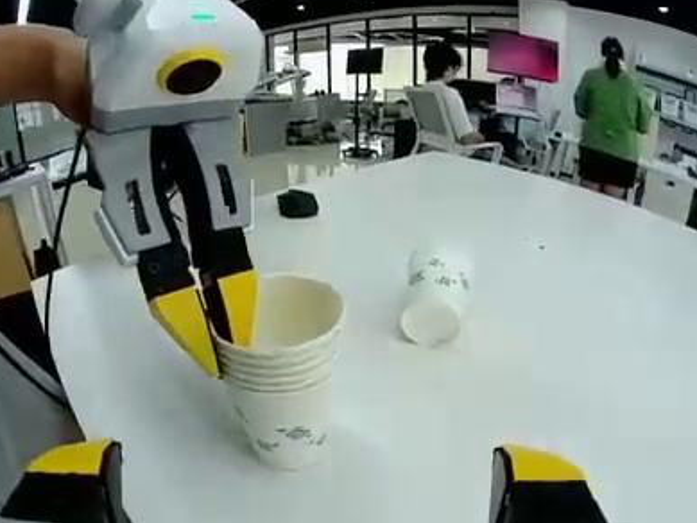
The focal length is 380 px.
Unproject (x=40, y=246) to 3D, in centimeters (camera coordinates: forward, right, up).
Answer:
(172.4, -184.2, 10.1)

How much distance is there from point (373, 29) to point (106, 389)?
6.21 metres

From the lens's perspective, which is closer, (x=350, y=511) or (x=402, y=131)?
(x=350, y=511)

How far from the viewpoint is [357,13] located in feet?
16.44

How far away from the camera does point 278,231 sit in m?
0.57

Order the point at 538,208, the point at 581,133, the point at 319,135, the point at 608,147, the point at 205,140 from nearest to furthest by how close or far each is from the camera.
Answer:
the point at 205,140
the point at 538,208
the point at 608,147
the point at 581,133
the point at 319,135

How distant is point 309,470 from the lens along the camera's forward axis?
219 millimetres

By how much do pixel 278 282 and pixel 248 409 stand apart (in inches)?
3.05

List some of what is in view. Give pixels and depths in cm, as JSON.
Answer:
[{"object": "toppled cup", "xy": [432, 300], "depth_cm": 31.8}]

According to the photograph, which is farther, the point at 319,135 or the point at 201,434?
the point at 319,135

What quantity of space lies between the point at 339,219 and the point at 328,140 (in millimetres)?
5008

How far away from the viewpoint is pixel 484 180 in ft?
3.03

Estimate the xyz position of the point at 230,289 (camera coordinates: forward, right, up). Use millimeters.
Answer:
(178, -58, -14)

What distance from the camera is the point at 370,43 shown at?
508.7 centimetres

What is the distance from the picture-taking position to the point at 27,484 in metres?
0.05

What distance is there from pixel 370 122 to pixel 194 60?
5353 millimetres

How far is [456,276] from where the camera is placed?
0.33 meters

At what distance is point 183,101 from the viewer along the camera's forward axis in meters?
0.15
